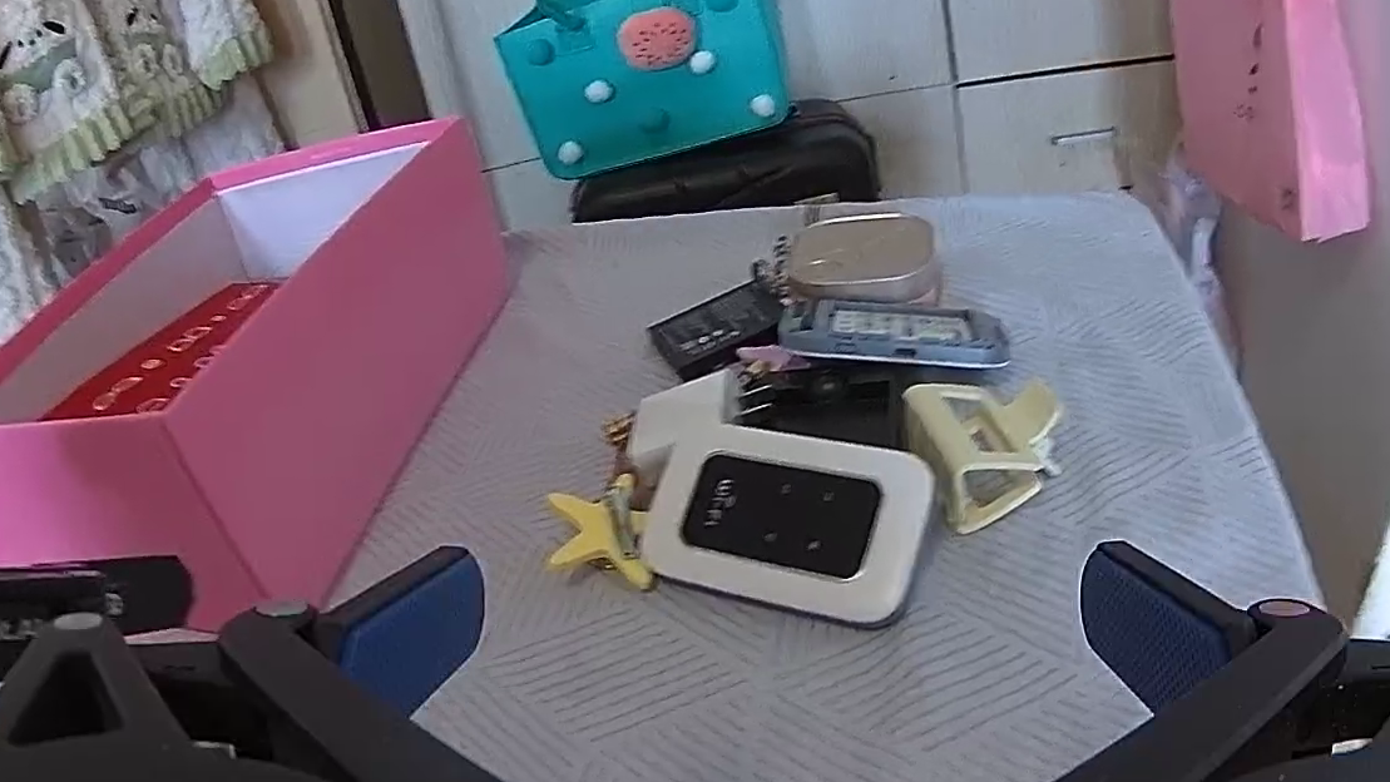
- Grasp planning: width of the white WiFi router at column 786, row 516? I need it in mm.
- Roughly 58 mm.
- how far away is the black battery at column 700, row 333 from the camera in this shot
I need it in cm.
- Roughly 44.9 cm.
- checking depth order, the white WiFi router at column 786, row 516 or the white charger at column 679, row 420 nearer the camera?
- The white WiFi router.
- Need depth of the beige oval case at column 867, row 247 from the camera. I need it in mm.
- Roughly 460 mm.
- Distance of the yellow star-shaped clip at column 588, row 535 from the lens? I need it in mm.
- Roughly 325 mm.
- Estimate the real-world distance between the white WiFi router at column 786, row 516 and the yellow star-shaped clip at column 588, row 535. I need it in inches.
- Roughly 3.0 in.
